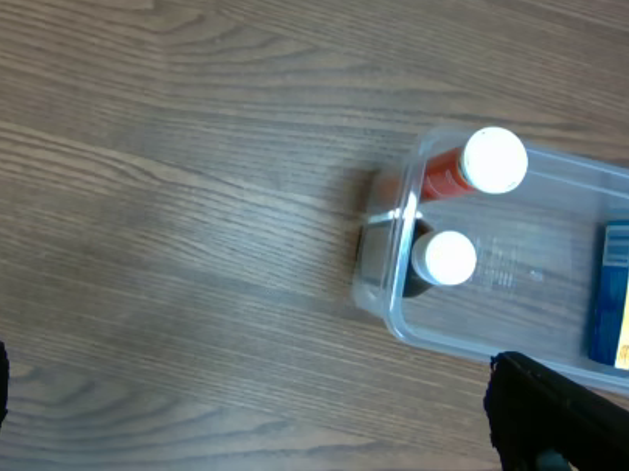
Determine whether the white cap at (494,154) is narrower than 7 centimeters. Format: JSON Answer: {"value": true}
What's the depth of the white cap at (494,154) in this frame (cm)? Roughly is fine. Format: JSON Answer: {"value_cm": 26}
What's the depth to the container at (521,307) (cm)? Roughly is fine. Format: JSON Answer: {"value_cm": 40}
